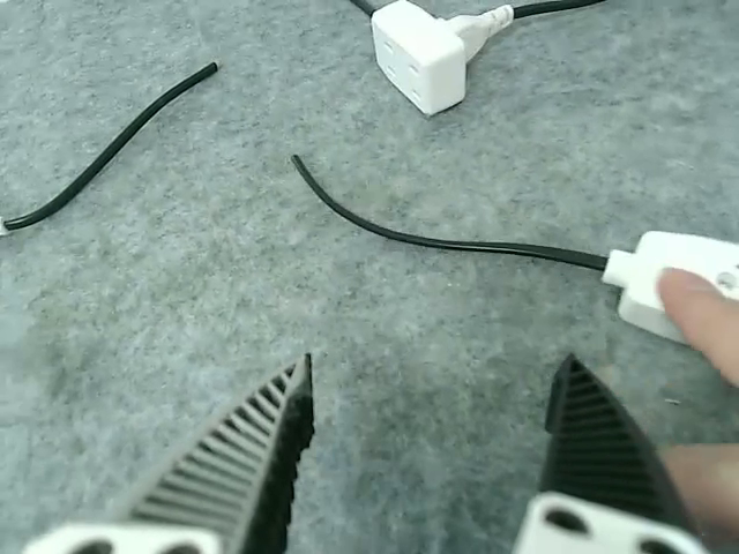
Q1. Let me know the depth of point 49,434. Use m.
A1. approximately 0.186 meters

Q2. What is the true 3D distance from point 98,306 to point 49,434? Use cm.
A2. approximately 5.0 centimeters

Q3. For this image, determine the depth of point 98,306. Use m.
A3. approximately 0.208 meters

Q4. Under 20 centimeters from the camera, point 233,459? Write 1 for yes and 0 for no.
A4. 1

